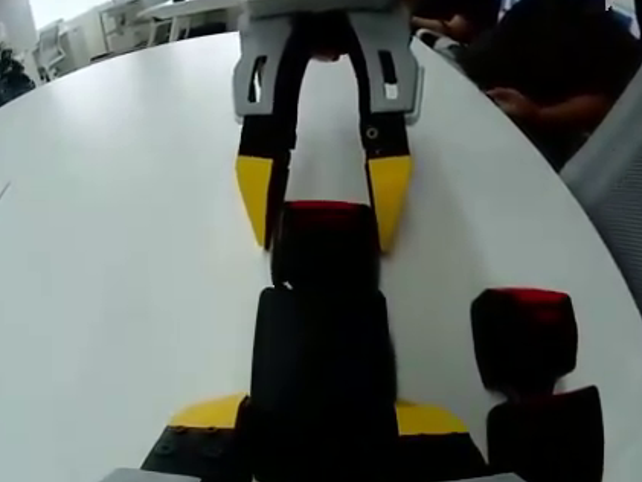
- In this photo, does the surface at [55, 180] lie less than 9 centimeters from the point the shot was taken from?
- no
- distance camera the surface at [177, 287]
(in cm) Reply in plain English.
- I'd estimate 15.8 centimeters.
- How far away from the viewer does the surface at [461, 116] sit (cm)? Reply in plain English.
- It's 29.4 centimeters away.
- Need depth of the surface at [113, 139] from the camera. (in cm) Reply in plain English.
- It's roughly 26.0 centimeters from the lens.
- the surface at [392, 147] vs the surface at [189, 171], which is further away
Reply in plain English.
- The surface at [189, 171] is the farther one.
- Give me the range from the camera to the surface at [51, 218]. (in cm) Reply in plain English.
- 19.1 centimeters.
